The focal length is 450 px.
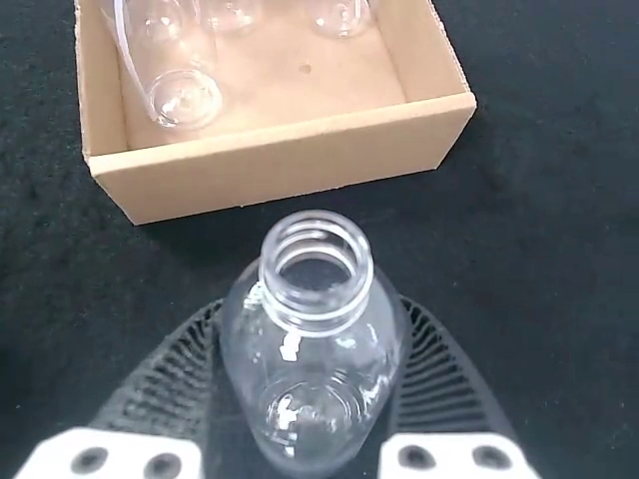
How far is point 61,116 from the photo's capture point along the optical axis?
219 millimetres

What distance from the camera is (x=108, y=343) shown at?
0.188 meters

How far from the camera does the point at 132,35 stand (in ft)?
0.754

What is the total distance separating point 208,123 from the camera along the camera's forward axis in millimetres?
221

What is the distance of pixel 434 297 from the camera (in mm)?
201

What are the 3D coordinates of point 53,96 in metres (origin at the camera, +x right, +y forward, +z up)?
(-0.127, 0.223, 0.068)

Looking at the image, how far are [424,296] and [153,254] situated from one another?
122 mm

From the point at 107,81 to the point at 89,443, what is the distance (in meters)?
0.171

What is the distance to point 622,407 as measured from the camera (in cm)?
18.9

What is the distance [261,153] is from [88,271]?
9.5 centimetres

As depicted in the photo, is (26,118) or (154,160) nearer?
(154,160)

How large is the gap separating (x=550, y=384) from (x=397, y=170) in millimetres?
113

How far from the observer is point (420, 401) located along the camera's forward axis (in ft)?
0.299

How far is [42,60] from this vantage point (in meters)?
0.230

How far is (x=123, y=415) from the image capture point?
0.280 feet

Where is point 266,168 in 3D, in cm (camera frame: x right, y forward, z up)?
(-1.9, 17.9, 2.6)

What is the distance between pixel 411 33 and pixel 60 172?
17.5cm

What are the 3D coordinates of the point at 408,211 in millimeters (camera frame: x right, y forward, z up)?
(45, 214, 11)

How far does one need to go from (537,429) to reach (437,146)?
12.4cm

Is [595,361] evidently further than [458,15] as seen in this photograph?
No

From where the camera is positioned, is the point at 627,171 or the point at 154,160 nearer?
the point at 154,160
